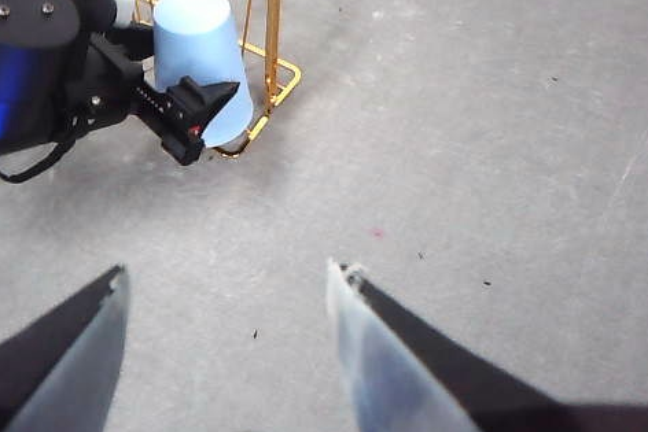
If the end effector travels 200 mm straight along where it's pointed, does it stop short of the light blue cup seen at <194, 25>? Yep
what correction lines the end effector up with the light blue cup seen at <194, 25>? horizontal and vertical
Answer in a sentence. The horizontal and vertical correction to target the light blue cup seen at <194, 25> is 32 mm to the left and 6 mm up.
